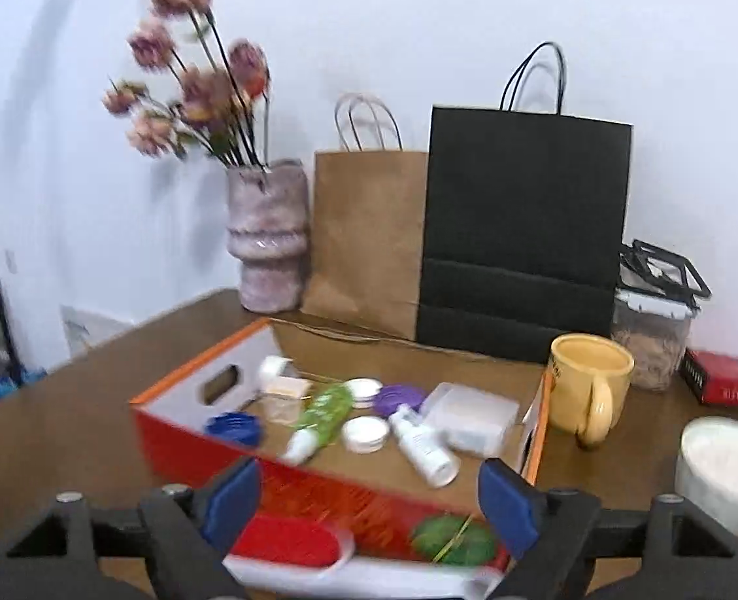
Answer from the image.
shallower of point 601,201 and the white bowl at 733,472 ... The white bowl at 733,472
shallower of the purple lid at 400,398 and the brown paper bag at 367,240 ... The purple lid
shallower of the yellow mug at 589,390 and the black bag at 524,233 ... The yellow mug
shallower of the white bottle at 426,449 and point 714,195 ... The white bottle at 426,449
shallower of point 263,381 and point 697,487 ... Point 697,487
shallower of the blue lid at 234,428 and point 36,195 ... The blue lid at 234,428
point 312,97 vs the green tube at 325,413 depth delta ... 30cm
